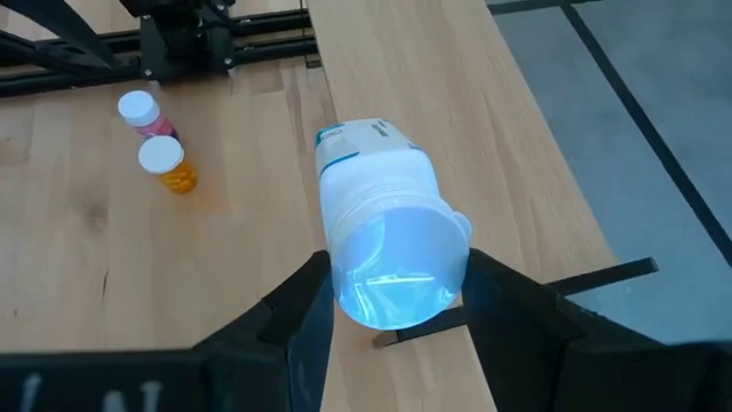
### how wide the orange bottle at (161,155) is in mm? Return JSON.
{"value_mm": 41}

### Say which is more distant from the camera: the white bottle at (397,235) or the orange bottle at (161,155). Return JSON.
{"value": "orange bottle"}

### How long is the orange bottle at (161,155), as best you can tell in mm? Return JSON.
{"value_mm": 75}

